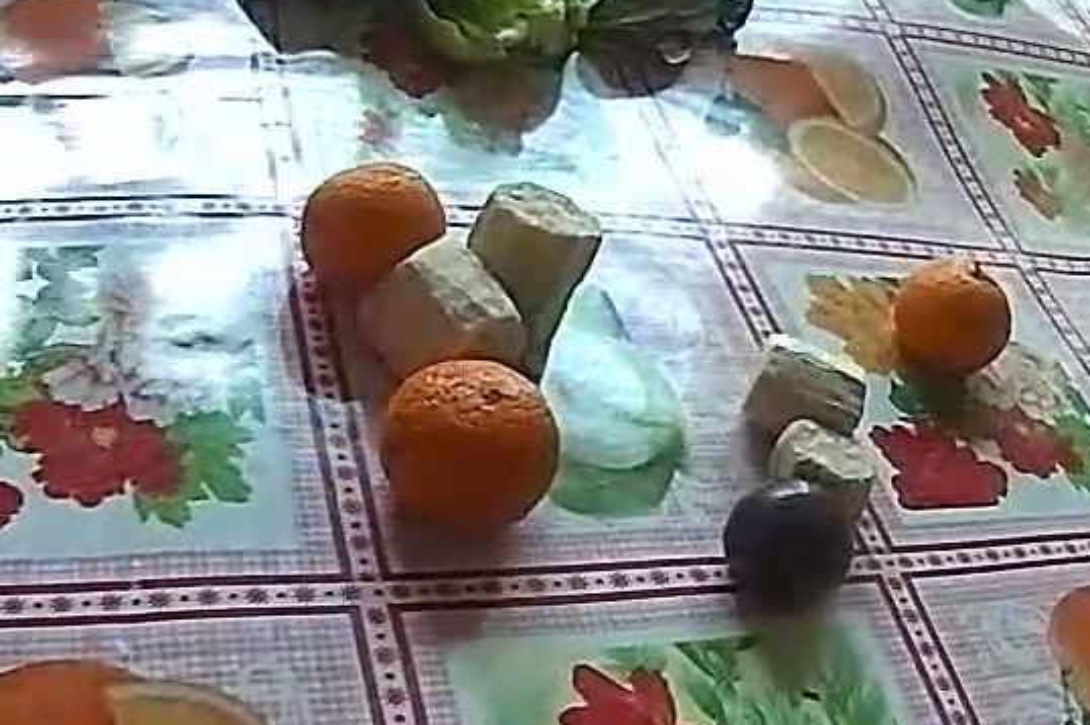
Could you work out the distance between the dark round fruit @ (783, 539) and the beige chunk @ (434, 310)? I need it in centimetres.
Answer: That's roughly 9.2cm.
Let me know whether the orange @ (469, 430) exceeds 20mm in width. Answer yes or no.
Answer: yes
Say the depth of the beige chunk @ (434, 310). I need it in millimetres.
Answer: About 276mm.
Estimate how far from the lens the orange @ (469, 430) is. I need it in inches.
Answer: That's 9.8in.
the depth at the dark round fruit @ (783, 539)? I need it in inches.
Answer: Looks like 10.3in.
